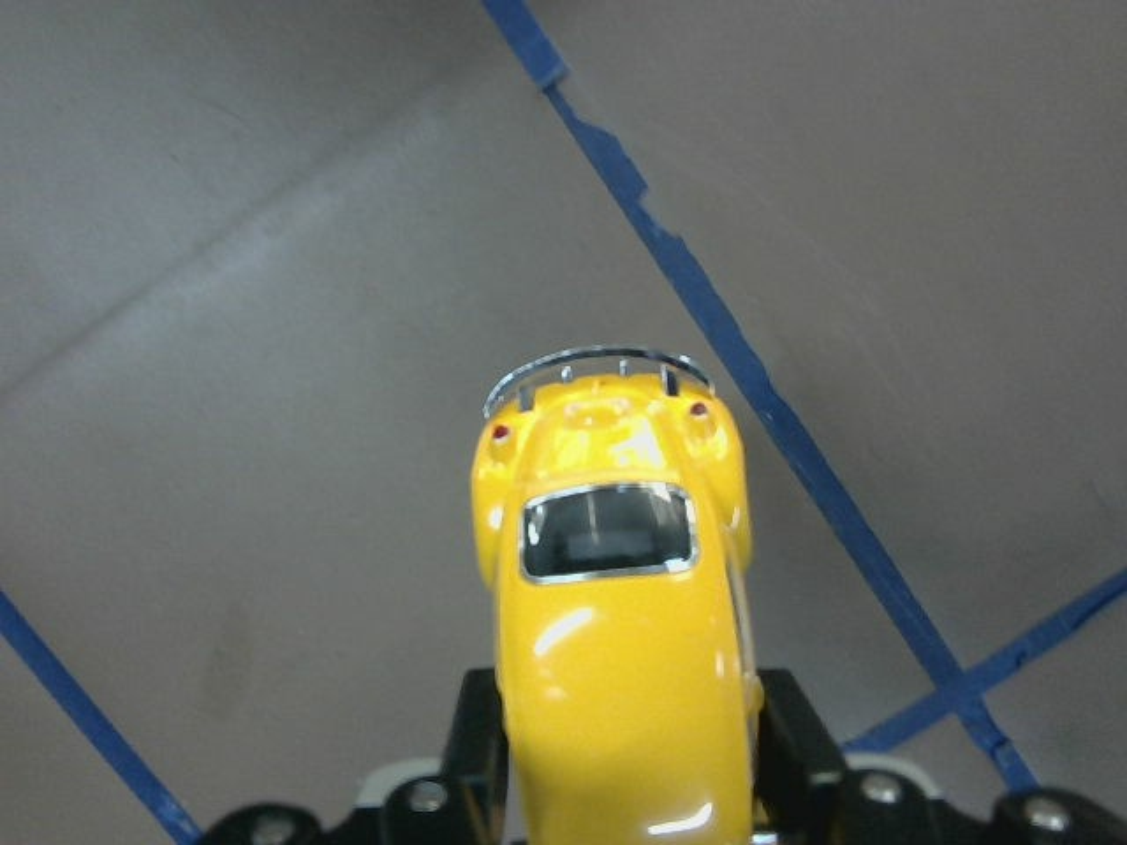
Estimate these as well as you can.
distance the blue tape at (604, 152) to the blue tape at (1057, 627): 0.208 metres
